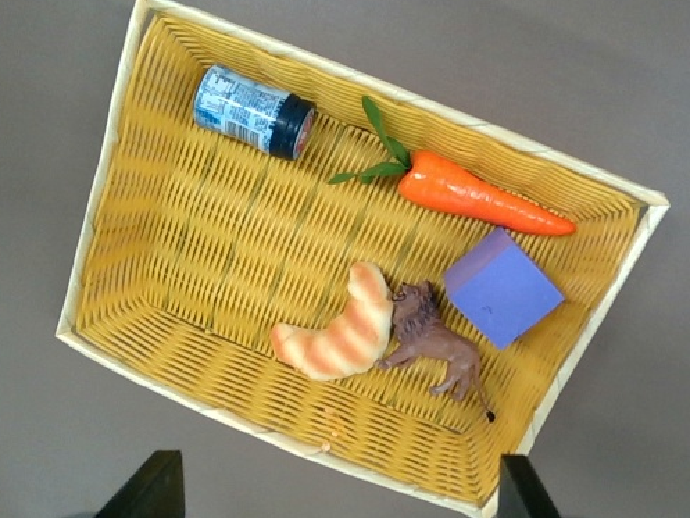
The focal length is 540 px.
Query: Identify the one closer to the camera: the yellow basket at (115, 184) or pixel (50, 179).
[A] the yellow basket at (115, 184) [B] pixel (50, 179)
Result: [A] the yellow basket at (115, 184)
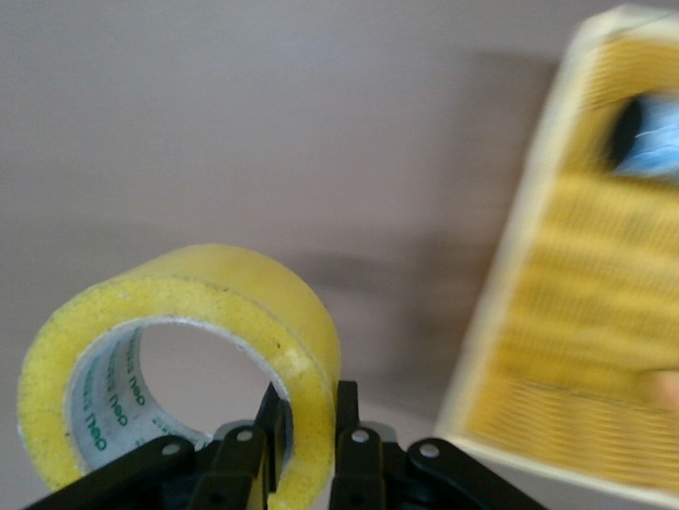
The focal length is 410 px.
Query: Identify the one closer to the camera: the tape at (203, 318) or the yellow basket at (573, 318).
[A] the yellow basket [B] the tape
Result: [B] the tape
